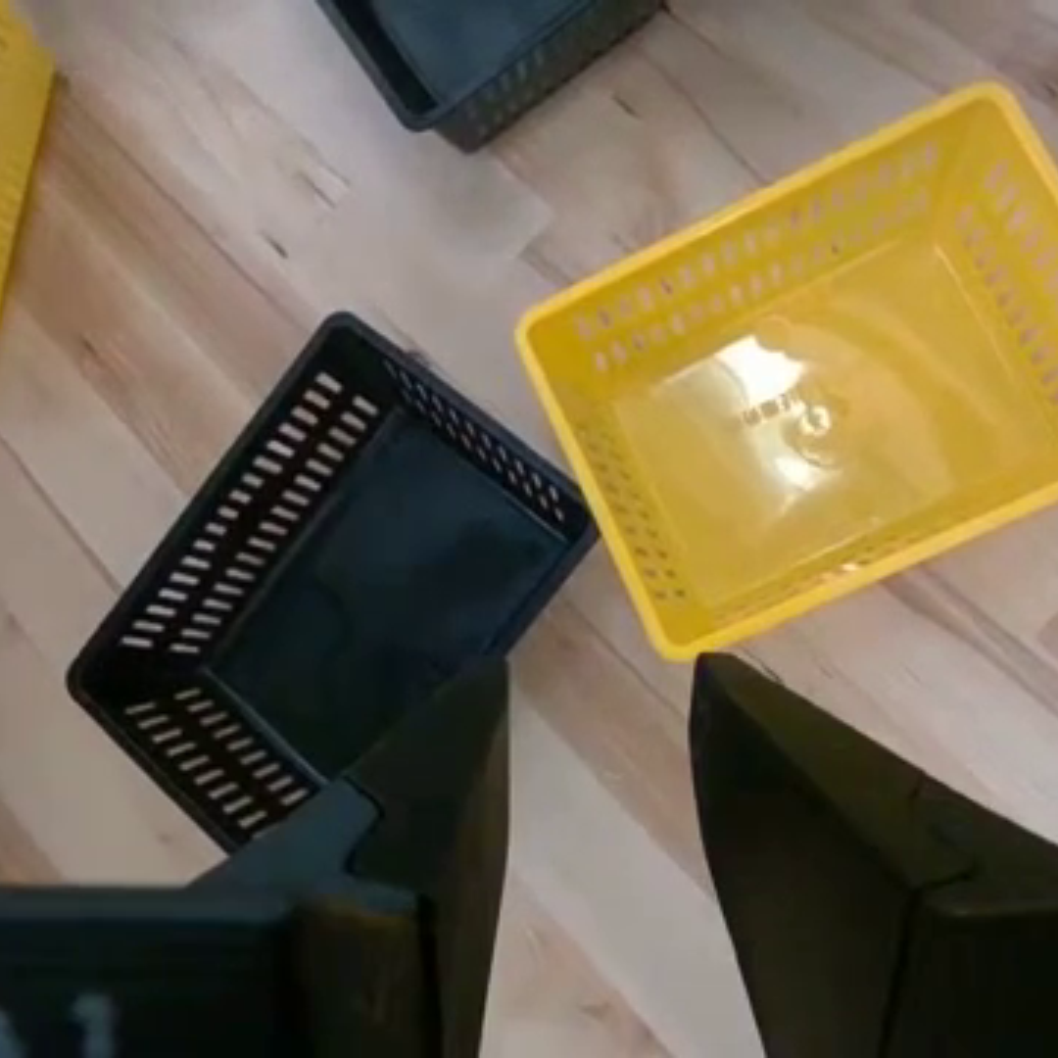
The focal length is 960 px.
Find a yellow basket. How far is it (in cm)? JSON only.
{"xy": [865, 368], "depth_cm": 31.7}
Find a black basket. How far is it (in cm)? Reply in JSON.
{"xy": [454, 54], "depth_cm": 36.3}
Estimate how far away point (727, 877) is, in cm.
9.1
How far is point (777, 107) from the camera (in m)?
0.334
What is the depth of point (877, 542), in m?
0.309
